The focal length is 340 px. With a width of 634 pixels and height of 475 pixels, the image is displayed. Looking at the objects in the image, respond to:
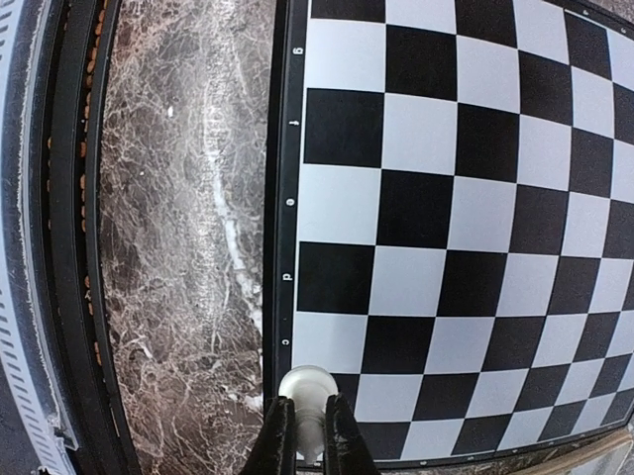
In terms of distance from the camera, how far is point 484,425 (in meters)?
0.156

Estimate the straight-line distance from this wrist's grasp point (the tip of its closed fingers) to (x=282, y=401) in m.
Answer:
0.012

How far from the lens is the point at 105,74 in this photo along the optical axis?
0.473 ft

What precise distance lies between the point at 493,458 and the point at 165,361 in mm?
212

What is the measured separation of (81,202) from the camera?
0.162 meters

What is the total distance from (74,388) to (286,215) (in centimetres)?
20.0

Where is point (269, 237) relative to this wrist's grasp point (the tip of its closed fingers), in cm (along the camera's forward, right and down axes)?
(4.8, -1.6, -5.2)

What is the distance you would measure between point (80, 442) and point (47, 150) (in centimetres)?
22.3

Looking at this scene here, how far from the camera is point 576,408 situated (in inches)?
6.00

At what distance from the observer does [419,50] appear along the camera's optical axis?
0.399ft

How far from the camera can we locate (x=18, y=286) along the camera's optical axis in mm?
168

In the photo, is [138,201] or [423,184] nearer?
[423,184]

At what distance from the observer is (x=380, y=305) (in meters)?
0.143

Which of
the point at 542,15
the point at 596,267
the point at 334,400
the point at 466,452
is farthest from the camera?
the point at 466,452

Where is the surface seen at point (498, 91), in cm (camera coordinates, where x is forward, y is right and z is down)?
(12.2, 8.3, -6.4)

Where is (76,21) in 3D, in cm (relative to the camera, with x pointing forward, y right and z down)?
(13.7, -13.4, -12.6)

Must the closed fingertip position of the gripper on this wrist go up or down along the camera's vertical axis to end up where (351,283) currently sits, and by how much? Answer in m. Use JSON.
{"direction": "up", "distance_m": 0.033}

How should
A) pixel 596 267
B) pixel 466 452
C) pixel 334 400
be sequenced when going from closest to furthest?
pixel 334 400, pixel 596 267, pixel 466 452

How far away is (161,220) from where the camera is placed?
0.158 m

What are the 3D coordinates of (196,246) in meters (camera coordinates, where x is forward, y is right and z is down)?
(0.160, -0.054, 0.004)

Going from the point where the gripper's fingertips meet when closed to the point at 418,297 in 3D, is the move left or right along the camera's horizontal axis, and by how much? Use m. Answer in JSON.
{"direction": "right", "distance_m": 0.048}

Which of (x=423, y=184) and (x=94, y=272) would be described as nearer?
(x=423, y=184)

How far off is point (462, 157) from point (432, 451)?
16.0cm

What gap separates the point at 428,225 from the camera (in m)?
0.135

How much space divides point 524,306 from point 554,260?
0.027 meters

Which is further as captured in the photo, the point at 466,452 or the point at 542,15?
the point at 466,452
